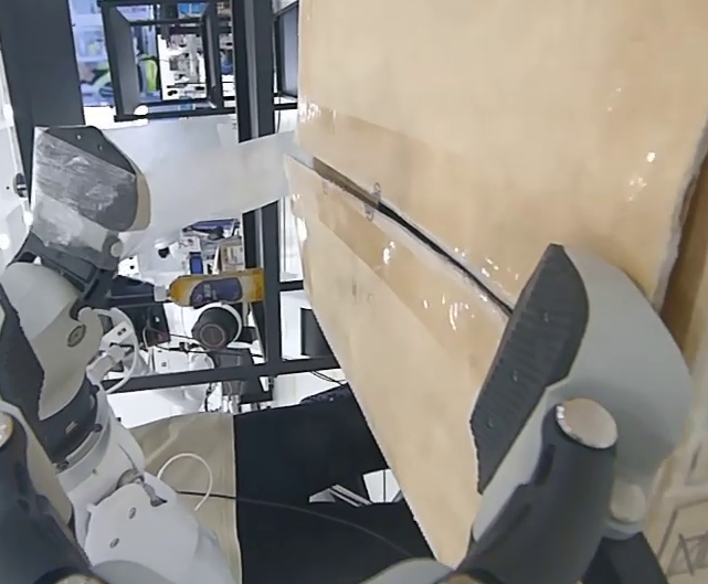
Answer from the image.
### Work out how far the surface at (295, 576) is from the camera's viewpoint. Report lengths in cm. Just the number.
81.6

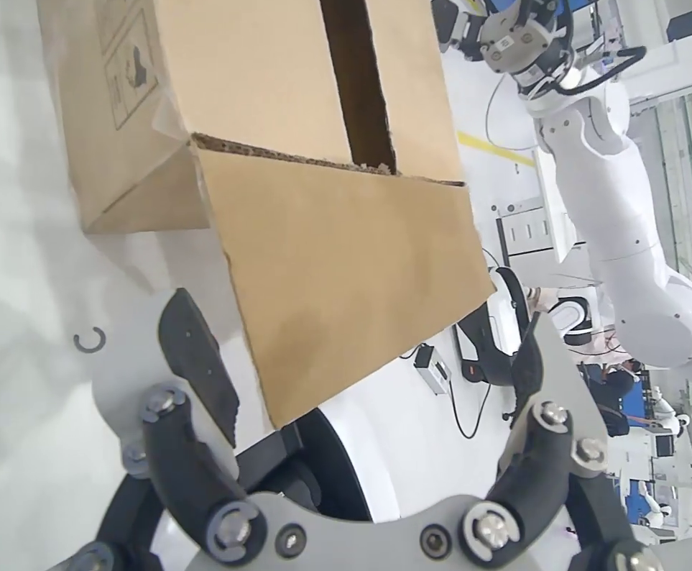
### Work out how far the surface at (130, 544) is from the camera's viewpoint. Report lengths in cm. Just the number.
6.8

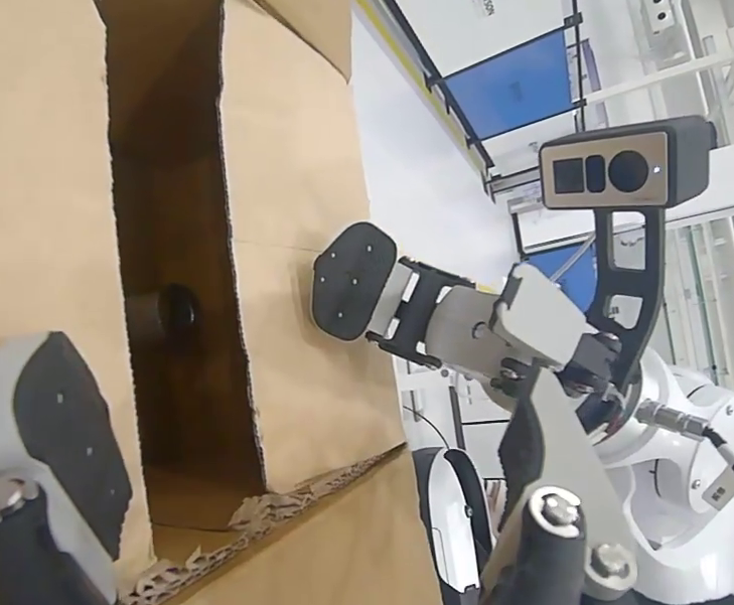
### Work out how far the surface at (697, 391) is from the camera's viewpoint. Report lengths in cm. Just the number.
28.6

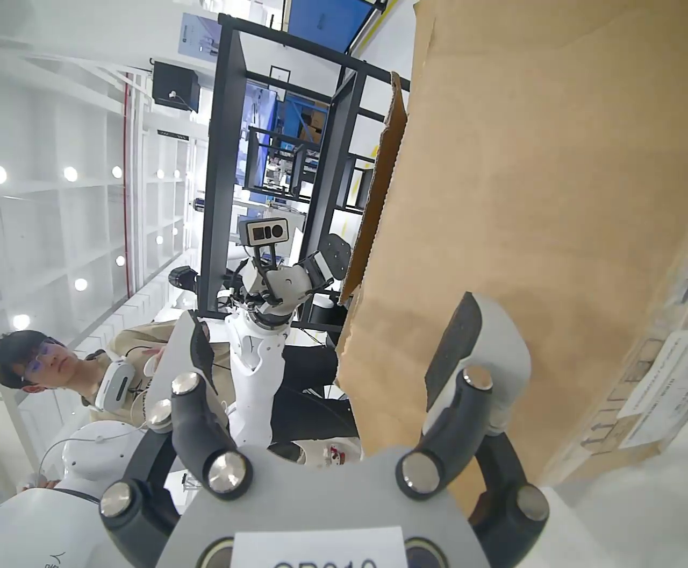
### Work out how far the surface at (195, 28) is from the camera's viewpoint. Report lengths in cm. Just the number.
267.2

